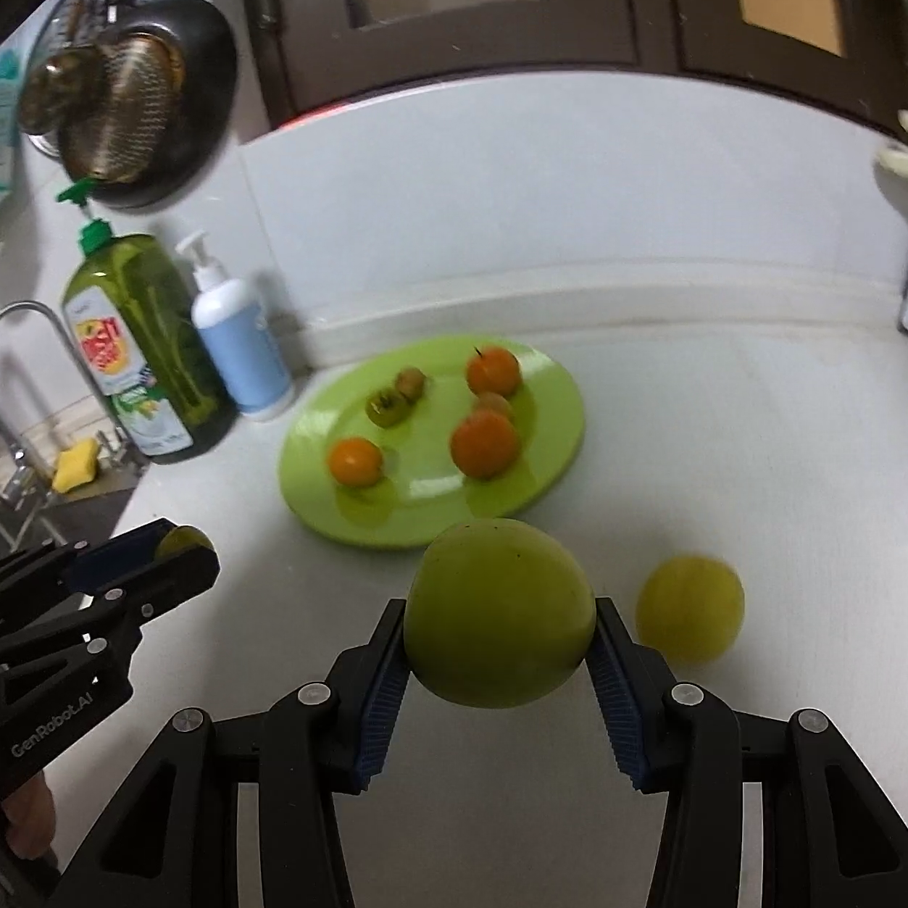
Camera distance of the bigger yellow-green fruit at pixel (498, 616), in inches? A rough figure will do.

4 in

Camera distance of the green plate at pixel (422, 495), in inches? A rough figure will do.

11 in

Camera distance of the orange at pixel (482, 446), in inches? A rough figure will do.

10 in

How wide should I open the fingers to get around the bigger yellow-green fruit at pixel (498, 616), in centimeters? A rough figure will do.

4 cm

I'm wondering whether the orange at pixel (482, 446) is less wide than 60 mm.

yes

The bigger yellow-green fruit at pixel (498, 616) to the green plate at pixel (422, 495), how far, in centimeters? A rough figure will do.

19 cm

